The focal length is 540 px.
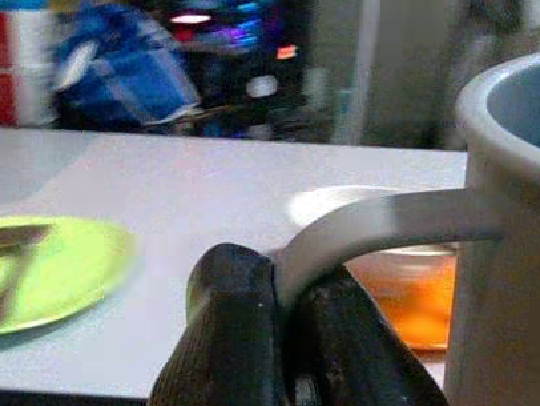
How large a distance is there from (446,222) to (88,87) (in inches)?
39.72

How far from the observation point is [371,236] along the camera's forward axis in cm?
8.0

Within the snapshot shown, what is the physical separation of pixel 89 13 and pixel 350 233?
1055 millimetres

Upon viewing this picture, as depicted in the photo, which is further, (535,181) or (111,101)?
(111,101)

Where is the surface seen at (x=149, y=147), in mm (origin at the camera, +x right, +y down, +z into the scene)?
(-193, -89, 857)

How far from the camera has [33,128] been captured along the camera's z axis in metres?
0.980

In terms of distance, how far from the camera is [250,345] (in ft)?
0.209

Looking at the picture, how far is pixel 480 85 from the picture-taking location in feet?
0.350

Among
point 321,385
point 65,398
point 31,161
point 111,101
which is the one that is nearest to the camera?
point 321,385

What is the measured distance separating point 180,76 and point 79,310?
29.27 inches

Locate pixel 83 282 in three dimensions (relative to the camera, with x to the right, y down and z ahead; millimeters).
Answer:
(-153, 65, 430)

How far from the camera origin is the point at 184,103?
1.044 metres

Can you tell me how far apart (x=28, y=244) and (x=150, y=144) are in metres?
0.411

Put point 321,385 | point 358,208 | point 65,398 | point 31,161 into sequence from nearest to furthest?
1. point 321,385
2. point 358,208
3. point 65,398
4. point 31,161

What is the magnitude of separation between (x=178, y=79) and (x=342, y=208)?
1026mm

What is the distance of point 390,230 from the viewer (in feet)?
0.265

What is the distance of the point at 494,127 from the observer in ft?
0.286

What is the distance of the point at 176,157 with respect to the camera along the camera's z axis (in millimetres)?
832

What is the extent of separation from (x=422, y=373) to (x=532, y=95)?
0.083 m

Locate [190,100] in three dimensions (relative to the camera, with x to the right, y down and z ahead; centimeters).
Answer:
(-15.6, -19.9, 105.8)

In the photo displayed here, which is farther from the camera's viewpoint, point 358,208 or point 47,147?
point 47,147

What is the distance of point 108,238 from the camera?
502 mm

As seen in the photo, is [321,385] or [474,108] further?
[474,108]
